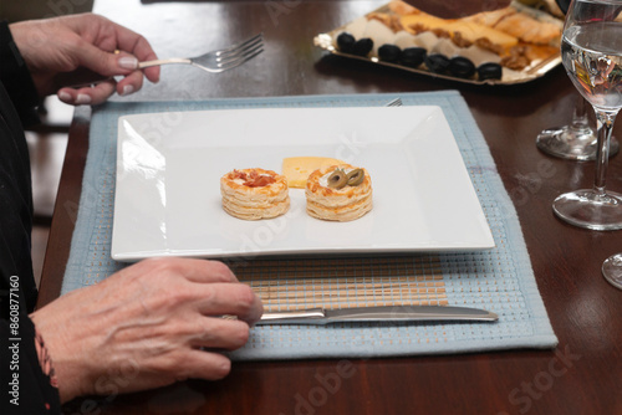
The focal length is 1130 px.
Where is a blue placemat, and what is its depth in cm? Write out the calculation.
Pixel: (458, 270)
Endpoints: (85, 188), (536, 288)
Size in the image = sqrt((536 - 85)**2 + (288 - 188)**2) = 462 px
Actual size ~ 34.2 cm
Distance = focal length * actual size / size in the image = 1130 * 34.2 / 462 = 83.6 cm
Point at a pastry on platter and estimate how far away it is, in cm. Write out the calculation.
Pixel: (254, 194)
Endpoints: (220, 190), (289, 198)
Size in the image = sqrt((289 - 220)**2 + (198 - 190)**2) = 69 px
Actual size ~ 5.4 cm
Distance = focal length * actual size / size in the image = 1130 * 5.4 / 69 = 88.4 cm
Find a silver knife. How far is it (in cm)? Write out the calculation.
Pixel: (378, 316)
Endpoints: (256, 323), (498, 316)
Size in the image = sqrt((498 - 256)**2 + (323 - 316)**2) = 242 px
Actual size ~ 16.8 cm
Distance = focal length * actual size / size in the image = 1130 * 16.8 / 242 = 78.4 cm
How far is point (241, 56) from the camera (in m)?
1.199
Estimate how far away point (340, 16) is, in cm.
134.0
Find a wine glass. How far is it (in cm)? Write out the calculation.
Pixel: (574, 137)
Endpoints: (536, 142), (613, 137)
Size in the image = sqrt((613 - 536)**2 + (142 - 137)**2) = 77 px
Actual size ~ 7.0 cm
Distance = focal length * actual size / size in the image = 1130 * 7.0 / 77 = 102.7 cm
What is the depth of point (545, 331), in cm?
78.2
